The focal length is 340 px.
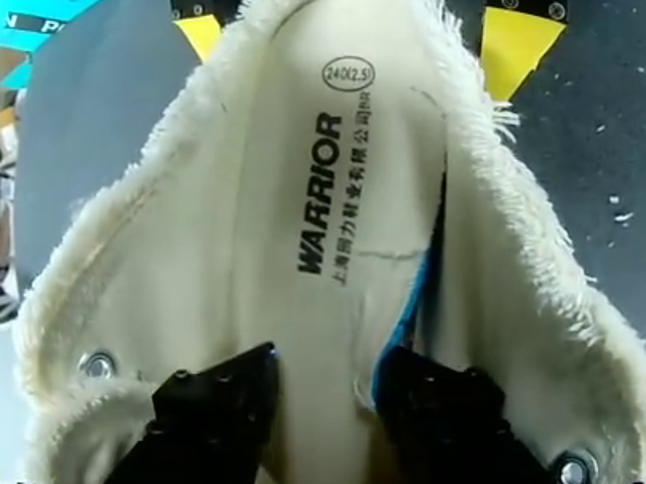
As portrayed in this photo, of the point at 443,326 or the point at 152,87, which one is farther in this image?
the point at 152,87

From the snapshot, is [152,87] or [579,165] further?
[152,87]

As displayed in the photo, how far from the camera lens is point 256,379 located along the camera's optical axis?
0.087 metres

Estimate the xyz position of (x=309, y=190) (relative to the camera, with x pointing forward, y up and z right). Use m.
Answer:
(0.103, 0.016, -0.004)

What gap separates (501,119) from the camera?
3.89 inches

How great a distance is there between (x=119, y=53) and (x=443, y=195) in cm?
23.4

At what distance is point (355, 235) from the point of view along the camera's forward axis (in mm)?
101

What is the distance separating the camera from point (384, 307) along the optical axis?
0.098 meters

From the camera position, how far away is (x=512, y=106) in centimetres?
9.7

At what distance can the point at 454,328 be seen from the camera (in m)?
0.091

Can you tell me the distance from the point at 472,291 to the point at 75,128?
0.294m

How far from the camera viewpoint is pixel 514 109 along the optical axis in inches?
3.79

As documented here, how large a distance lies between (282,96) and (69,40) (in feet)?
1.011

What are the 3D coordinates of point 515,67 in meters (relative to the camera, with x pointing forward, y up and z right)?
(0.065, 0.042, 0.047)

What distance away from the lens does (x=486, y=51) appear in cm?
6.6

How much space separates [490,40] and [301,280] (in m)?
0.086

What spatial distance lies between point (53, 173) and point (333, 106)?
11.43 inches

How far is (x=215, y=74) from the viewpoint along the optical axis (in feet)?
0.247

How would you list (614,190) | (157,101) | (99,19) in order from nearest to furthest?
(614,190)
(157,101)
(99,19)

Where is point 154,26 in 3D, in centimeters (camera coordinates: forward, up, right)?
(16.3, 13.6, -10.8)

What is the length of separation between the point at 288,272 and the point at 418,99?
6.6 cm

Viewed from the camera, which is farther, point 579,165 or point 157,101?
point 157,101

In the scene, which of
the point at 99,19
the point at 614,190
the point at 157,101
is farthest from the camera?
the point at 99,19
